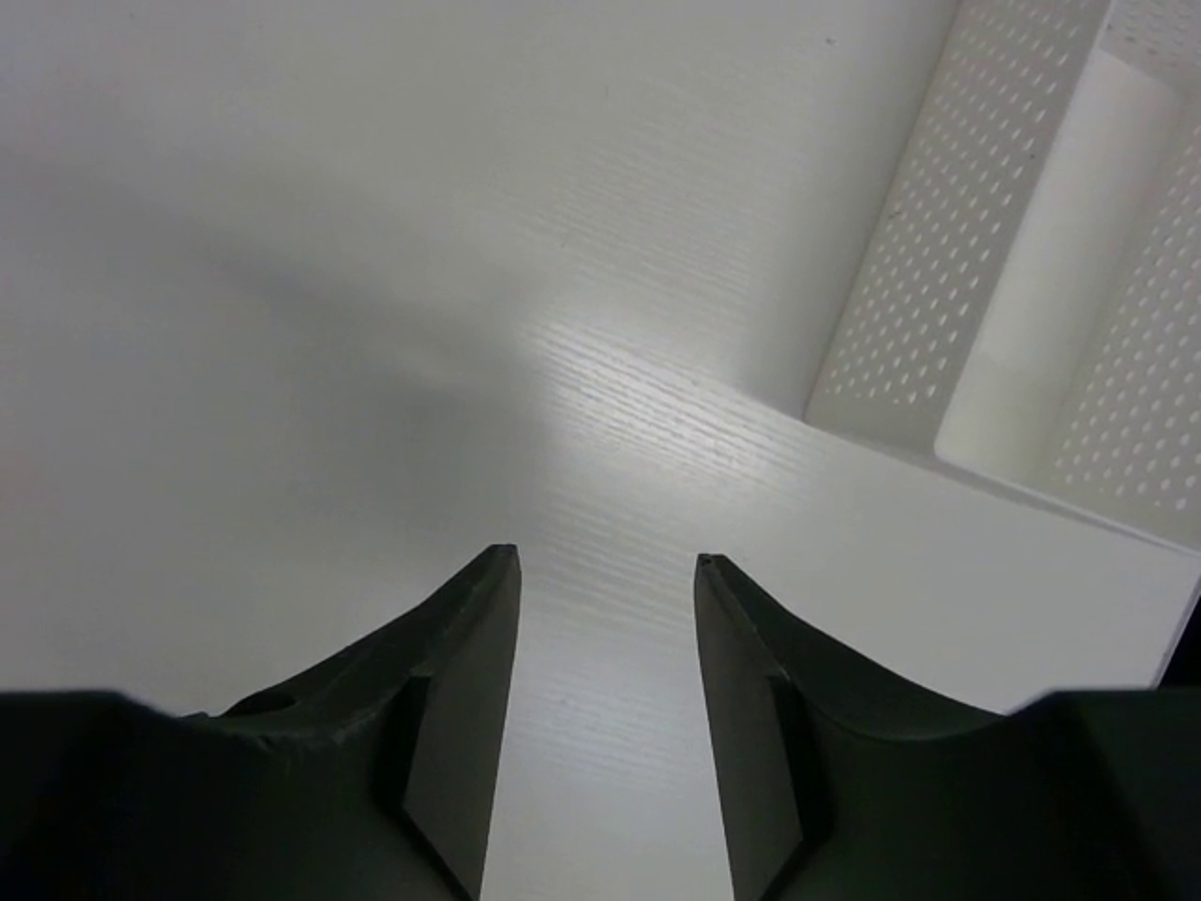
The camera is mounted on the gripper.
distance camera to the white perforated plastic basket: 333 mm
